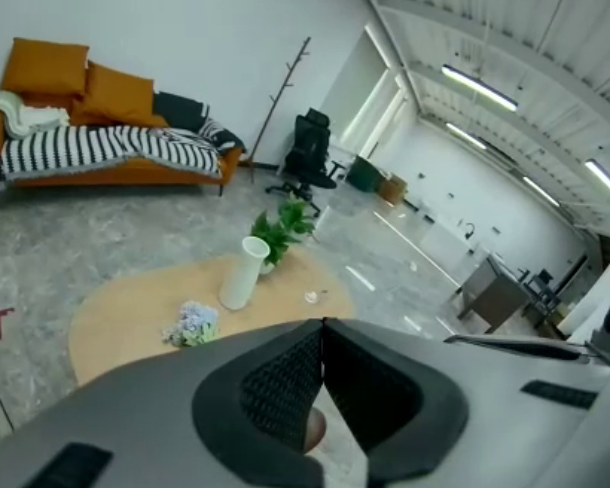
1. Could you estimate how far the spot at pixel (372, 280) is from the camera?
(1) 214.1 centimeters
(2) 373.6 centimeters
1
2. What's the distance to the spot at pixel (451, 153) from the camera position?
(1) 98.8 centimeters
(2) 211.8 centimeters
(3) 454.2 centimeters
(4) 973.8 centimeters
3
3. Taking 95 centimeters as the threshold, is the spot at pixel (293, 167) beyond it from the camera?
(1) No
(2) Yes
2
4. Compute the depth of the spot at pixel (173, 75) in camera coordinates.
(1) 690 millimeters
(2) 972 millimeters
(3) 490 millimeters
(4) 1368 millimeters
4
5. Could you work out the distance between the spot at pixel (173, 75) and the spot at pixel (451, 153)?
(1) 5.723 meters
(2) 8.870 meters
1
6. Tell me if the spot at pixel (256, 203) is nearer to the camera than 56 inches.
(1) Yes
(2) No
2
